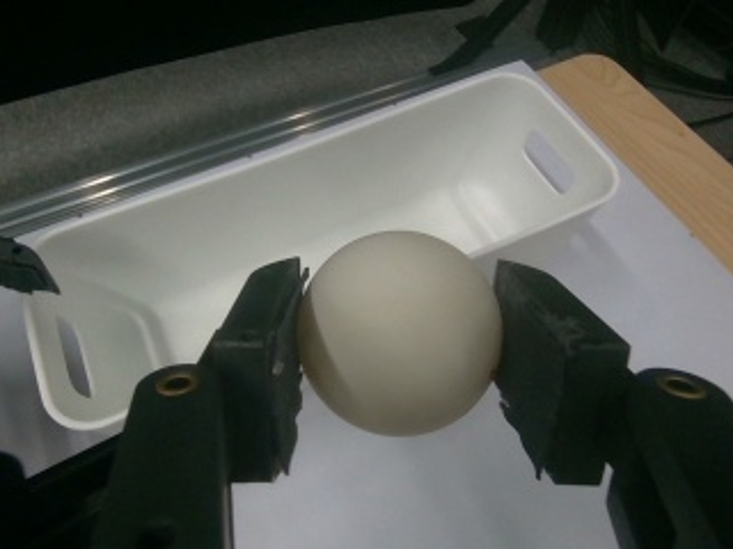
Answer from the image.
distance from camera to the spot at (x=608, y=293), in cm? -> Roughly 32.7 cm.
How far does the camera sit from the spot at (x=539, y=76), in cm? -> Roughly 42.6 cm.
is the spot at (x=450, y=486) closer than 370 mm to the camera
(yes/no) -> Yes.
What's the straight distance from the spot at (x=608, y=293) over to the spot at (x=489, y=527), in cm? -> Roughly 16.5 cm.
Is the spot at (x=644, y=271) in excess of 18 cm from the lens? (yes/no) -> Yes.
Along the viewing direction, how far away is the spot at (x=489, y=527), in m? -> Roughly 0.258 m.
